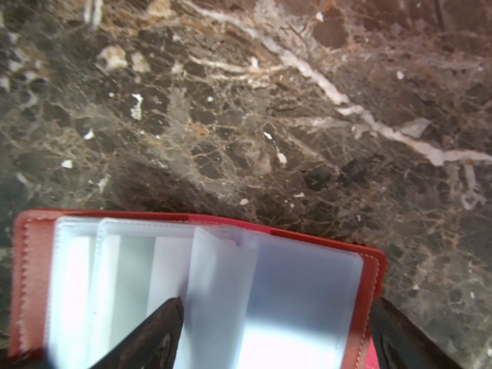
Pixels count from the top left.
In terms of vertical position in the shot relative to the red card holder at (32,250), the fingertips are further down.
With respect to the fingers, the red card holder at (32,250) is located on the left.
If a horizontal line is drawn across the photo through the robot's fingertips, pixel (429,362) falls below it.
